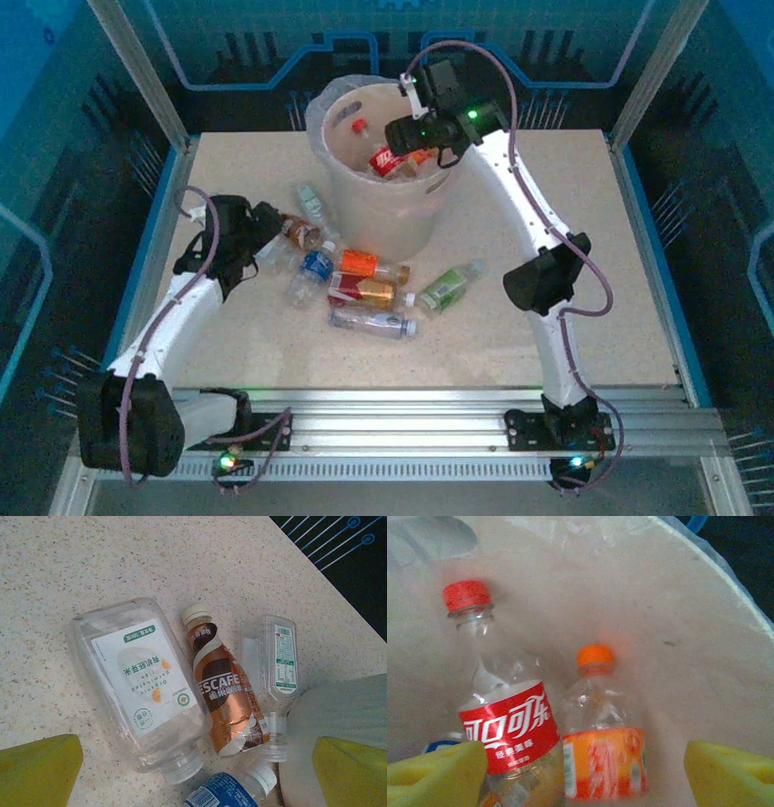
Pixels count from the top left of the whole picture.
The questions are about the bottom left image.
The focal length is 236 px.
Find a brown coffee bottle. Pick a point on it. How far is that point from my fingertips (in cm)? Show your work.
Where the fingertips would meet: pixel (196, 747), depth: about 9.3 cm
Brown coffee bottle: pixel (224, 698), depth: about 22.5 cm
Ahead = object depth - fingertip depth = 22.5 - 9.3 = 13.2 cm
Right of the fingertips: about 2.8 cm
Down from the fingertips: about 0.2 cm
Straight-line distance = sqrt(ahead^2 + right^2 + down^2) = sqrt(13.2^2 + 2.8^2 + 0.2^2) = 13.5 cm
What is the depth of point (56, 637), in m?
0.224
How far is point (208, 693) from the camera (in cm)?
23.0
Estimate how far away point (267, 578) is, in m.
0.375
